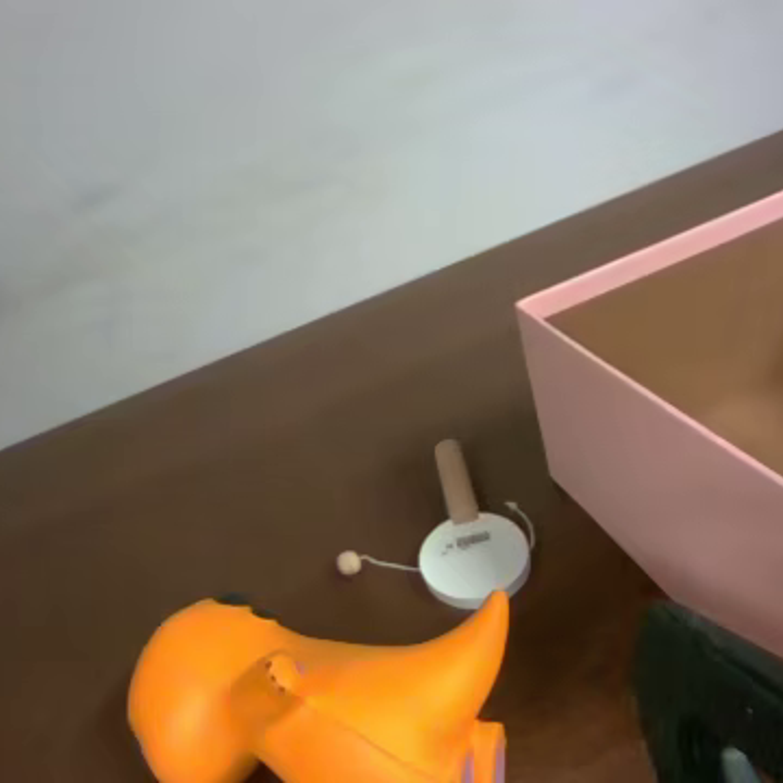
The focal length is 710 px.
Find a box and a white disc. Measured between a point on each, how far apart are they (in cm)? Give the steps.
Box: pixel (762, 362), depth ≈ 35.5 cm
White disc: pixel (477, 553), depth ≈ 32.2 cm
Difference in the image plane ≈ 17.7 cm
Depth difference = 35.5 - 32.2 = 3.3 cm
Straight-line distance = √(difference in the image plane² + depth difference²) = √(17.7² + 3.3²) = 18.0 cm
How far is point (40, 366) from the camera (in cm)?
60.8
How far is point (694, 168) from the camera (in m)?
0.633
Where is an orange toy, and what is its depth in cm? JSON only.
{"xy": [336, 710], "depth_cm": 21.7}
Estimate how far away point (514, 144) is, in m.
0.605
